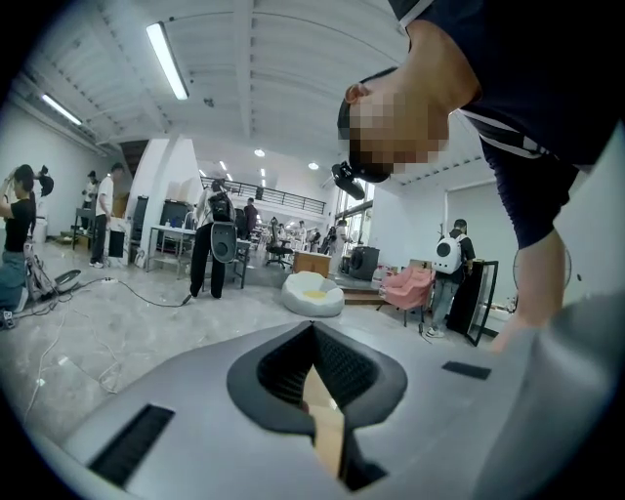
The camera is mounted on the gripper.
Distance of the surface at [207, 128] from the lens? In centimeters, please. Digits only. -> 203.7
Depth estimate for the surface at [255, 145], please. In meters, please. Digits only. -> 2.447
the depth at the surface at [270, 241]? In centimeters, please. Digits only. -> 348.8
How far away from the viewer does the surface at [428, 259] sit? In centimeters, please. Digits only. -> 270.8
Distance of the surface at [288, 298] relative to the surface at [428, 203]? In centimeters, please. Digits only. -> 356.5
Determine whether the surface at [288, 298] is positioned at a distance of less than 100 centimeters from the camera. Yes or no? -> No.
